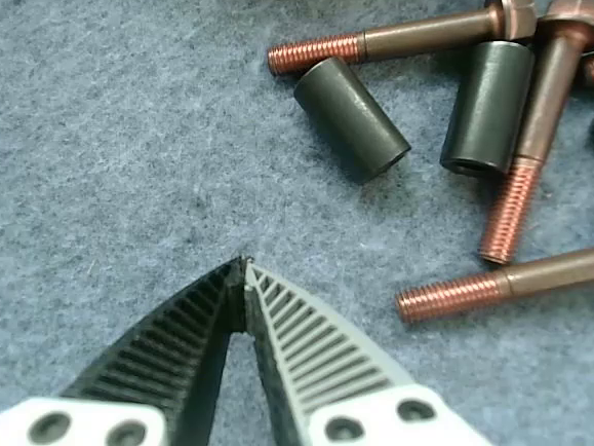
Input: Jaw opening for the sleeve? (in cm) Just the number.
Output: 1.7
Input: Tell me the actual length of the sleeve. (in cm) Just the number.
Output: 3.5
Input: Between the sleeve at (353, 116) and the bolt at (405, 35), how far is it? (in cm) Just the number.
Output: 3.0
